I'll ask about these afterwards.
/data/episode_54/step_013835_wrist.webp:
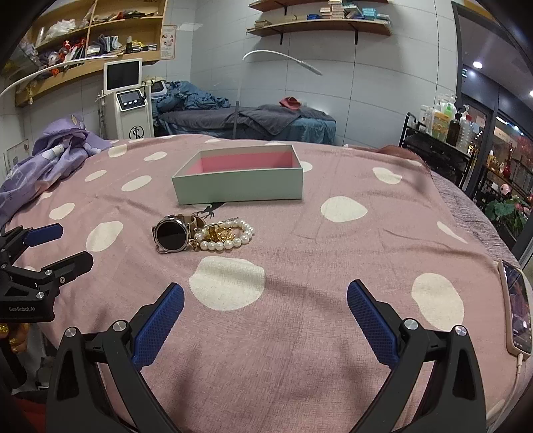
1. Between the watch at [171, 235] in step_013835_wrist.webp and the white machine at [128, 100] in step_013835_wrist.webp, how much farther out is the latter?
34.1 inches
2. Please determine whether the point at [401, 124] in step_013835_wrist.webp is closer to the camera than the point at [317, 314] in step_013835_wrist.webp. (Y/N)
N
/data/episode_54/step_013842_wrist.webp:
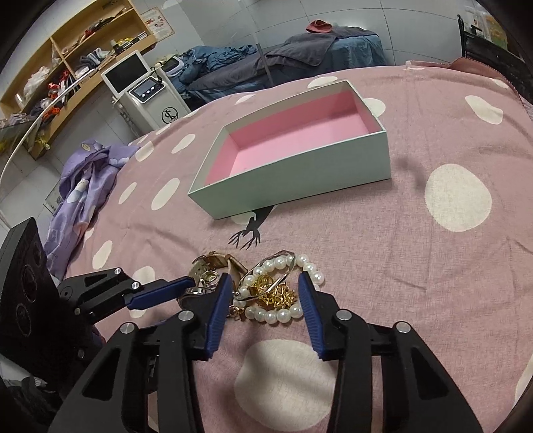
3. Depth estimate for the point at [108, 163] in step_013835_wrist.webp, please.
18.6 inches
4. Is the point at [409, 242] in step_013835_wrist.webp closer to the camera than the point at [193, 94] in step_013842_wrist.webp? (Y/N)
Y
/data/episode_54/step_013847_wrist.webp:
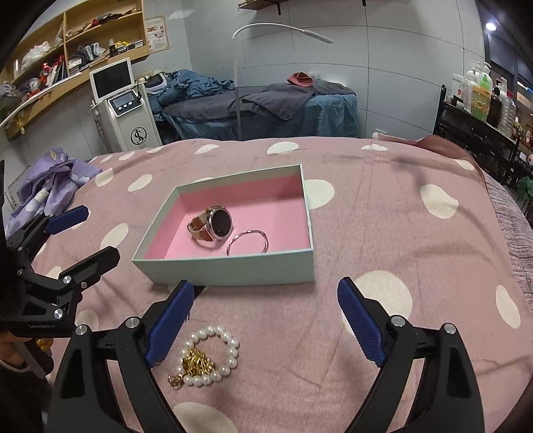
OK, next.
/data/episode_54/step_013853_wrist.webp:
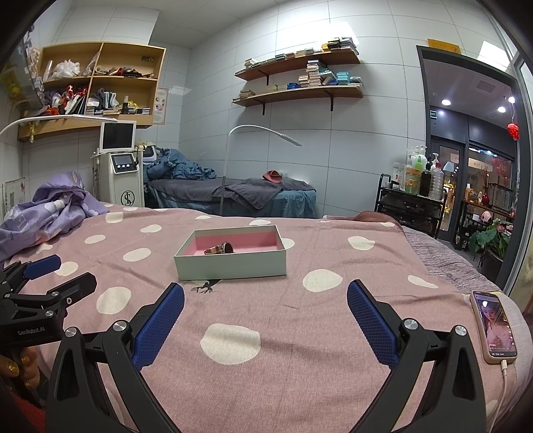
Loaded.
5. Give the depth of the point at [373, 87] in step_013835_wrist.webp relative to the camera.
39.7 inches
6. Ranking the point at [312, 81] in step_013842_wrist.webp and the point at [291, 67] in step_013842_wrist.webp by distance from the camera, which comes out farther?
the point at [291, 67] in step_013842_wrist.webp
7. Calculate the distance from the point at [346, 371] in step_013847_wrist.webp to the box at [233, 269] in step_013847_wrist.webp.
5.2 inches
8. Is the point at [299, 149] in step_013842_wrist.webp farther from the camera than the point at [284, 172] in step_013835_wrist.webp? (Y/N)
N
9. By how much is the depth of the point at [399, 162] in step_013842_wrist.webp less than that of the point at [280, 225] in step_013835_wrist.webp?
3.7 inches
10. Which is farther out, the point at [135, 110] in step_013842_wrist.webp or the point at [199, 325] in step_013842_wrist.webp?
the point at [135, 110] in step_013842_wrist.webp
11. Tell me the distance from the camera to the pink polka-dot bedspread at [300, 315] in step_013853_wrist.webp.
9.5 inches
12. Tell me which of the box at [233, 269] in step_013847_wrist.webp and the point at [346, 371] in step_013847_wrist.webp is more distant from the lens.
the box at [233, 269] in step_013847_wrist.webp
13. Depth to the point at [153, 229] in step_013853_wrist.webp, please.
22.7 inches
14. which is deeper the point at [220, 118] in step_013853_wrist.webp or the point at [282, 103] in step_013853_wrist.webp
the point at [220, 118] in step_013853_wrist.webp
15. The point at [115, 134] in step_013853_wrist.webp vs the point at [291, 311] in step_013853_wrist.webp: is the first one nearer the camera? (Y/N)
N
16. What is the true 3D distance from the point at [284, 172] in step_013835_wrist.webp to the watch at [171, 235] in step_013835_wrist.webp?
6.7 inches
